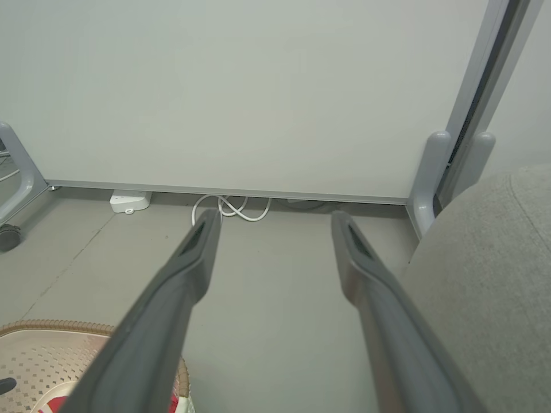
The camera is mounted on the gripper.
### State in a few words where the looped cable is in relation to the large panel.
Under the panel's bottom edge

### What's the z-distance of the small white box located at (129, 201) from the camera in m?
0.725

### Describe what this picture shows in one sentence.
Two grey gripper fingers point toward a large white panel standing on a grey floor, with a perforated basket at the lower left and a rounded grey fabric object at the right.

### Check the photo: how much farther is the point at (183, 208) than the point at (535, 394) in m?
0.589

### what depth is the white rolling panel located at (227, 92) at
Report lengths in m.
0.512

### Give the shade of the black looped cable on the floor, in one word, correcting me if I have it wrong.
White

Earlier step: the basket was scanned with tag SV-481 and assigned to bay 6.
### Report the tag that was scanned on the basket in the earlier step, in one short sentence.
The basket's scanned tag was SV-481.

